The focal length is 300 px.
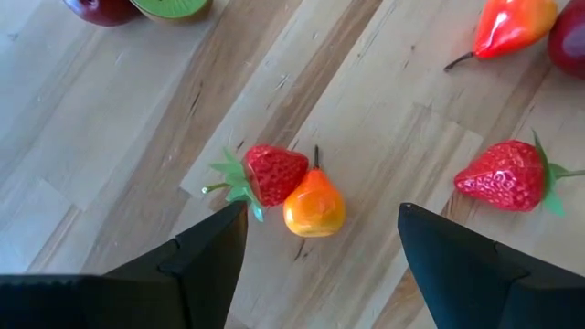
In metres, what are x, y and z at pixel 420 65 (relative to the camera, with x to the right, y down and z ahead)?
(0.071, -0.058, 0.167)

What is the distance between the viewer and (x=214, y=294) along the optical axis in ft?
0.246

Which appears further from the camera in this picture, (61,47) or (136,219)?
(61,47)

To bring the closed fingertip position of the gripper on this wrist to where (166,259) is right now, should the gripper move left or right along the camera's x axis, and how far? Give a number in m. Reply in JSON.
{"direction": "left", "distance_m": 0.038}

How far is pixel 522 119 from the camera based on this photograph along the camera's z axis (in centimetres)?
15.4

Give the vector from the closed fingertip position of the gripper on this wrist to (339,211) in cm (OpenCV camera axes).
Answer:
(1.1, 0.2, 2.9)

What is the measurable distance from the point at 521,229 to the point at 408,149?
67 millimetres

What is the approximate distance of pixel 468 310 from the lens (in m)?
0.068

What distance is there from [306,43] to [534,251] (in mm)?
165

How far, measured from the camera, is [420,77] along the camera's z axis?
16.6cm

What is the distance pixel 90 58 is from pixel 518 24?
25.7 centimetres

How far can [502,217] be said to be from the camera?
0.148 meters

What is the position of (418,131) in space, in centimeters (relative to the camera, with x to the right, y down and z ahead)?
(6.8, -1.9, 16.1)

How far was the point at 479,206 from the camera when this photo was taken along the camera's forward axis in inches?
5.91

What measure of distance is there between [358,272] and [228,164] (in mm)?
91

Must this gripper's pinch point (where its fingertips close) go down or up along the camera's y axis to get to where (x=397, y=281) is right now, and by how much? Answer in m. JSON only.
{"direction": "down", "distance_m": 0.040}

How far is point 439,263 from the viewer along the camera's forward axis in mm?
78

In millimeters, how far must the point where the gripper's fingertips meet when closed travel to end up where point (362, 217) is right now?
56

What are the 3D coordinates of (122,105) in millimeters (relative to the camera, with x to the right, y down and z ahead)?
(-113, -40, 192)

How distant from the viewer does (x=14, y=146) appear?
0.199 metres

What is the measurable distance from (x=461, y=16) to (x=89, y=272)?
26.6 centimetres

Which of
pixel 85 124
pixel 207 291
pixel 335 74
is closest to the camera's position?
pixel 207 291

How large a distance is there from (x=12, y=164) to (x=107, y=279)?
22.9 centimetres

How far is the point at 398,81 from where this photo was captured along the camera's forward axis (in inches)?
6.60

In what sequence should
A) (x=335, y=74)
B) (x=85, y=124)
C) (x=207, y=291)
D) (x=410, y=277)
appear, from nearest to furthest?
(x=207, y=291) < (x=410, y=277) < (x=335, y=74) < (x=85, y=124)

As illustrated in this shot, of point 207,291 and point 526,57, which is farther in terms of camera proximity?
point 526,57

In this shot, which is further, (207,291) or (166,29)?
(166,29)
